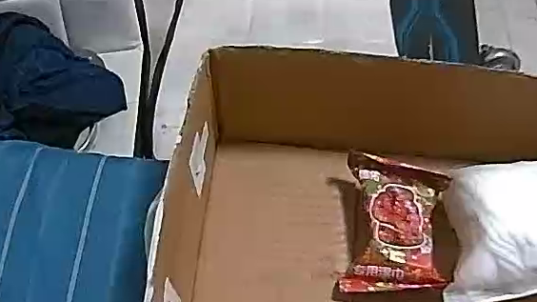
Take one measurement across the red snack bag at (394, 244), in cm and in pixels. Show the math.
Physical size ≈ 10.3 cm
Endpoints: (390, 292), (402, 162)
Size in the image = √((402 − 390)² + (292 − 162)²) = 131 px
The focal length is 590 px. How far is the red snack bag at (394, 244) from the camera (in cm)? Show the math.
Depth = focal length × physical size / size in the image = 590 × 10.3 / 131 = 46.4 cm
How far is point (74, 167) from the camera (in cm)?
48.1
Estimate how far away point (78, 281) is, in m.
0.430
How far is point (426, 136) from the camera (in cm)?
47.8
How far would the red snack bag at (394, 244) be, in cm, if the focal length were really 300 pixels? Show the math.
Depth = focal length × physical size / size in the image = 300 × 10.3 / 131 = 23.6 cm
